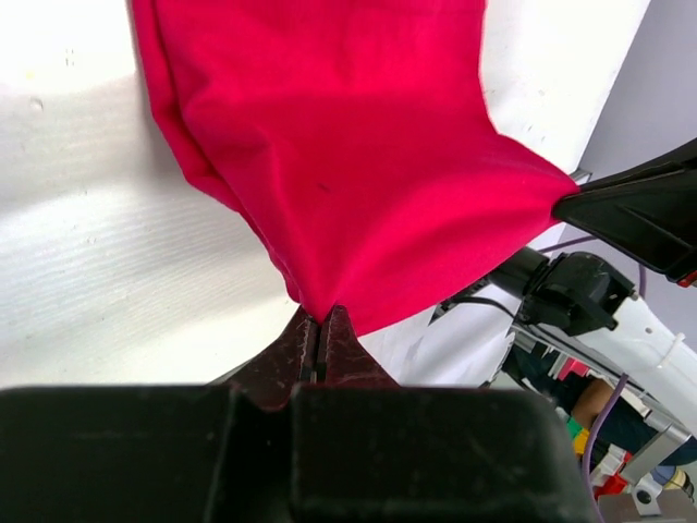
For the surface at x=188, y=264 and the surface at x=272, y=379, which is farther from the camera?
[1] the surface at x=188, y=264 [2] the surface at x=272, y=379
1
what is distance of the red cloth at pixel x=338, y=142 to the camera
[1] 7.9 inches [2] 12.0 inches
1
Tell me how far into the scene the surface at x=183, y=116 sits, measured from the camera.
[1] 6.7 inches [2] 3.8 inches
1
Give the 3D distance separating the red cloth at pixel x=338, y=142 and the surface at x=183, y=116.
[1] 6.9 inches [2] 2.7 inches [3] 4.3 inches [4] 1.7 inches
2
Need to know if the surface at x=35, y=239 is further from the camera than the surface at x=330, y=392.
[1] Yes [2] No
1
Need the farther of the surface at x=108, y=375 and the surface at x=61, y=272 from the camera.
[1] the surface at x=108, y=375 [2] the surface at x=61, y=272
1
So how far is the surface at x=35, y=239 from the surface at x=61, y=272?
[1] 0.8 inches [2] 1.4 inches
1
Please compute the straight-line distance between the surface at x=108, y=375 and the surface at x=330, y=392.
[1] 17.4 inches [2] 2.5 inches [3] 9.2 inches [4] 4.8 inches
3
